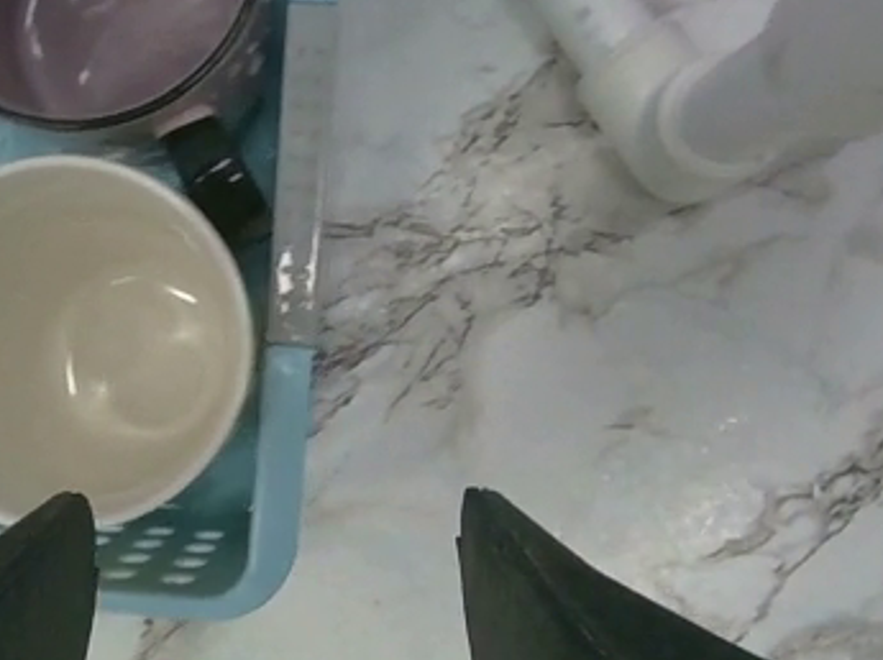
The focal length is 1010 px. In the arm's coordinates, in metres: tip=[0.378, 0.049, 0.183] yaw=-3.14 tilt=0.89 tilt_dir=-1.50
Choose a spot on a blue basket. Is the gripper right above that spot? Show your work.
Blue basket: at (208, 558)
Going straight down, the gripper lands at: (345, 459)
Offset right in the picture ≈ -0.034 m
Offset up in the picture ≈ -0.024 m
Picture right, in the arm's axes = (cos(yaw), sin(yaw)) = (cos(-3.14), sin(-3.14)) = (-1.000, -0.002)
Picture up, in the arm's axes = (-sin(yaw), cos(yaw)) = (0.002, -1.000)
Move = offset right * picture right + offset up * picture up = -0.034 * (-1.000, -0.002) + (-0.024) * (0.002, -1.000) = (0.034, 0.024) m
Goal = tip + move = (0.378, 0.049) + (0.034, 0.024) = (0.412, 0.073) m
Distance to move = sqrt(0.034^2 + 0.024^2) = 0.042 m
Lined up (within 0.02 m)? 0.042 >= 0.02, so no
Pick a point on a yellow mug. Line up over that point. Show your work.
Yellow mug: at (65, 336)
Going straight down, the gripper lands at: (345, 459)
Offset right in the picture ≈ -0.084 m
Offset up in the picture ≈ 0.039 m
Picture right, in the arm's axes = (cos(yaw), sin(yaw)) = (cos(-3.14), sin(-3.14)) = (-1.000, -0.002)
Picture up, in the arm's axes = (-sin(yaw), cos(yaw)) = (0.002, -1.000)
Move = offset right * picture right + offset up * picture up = -0.084 * (-1.000, -0.002) + 0.039 * (0.002, -1.000) = (0.084, -0.039) m
Goal = tip + move = (0.378, 0.049) + (0.084, -0.039) = (0.462, 0.010) m
Distance to move = sqrt(0.084^2 + (-0.039)^2) = 0.093 m
Lined up before the move (within 0.02 m)? 0.093 >= 0.02, so no
